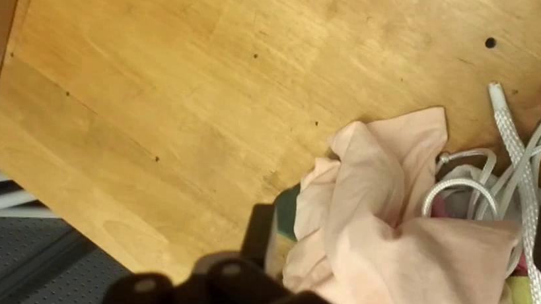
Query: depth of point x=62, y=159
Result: It's 24.5 inches away.
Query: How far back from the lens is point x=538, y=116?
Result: Somewhere near 16.3 inches.
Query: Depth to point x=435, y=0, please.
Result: The depth is 16.8 inches.
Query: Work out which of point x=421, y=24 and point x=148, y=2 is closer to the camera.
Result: Should be point x=421, y=24.
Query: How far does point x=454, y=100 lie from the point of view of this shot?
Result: Roughly 17.2 inches.
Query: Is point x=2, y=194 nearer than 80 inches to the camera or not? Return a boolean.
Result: true
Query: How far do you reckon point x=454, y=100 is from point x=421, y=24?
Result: 3.0 inches or so.
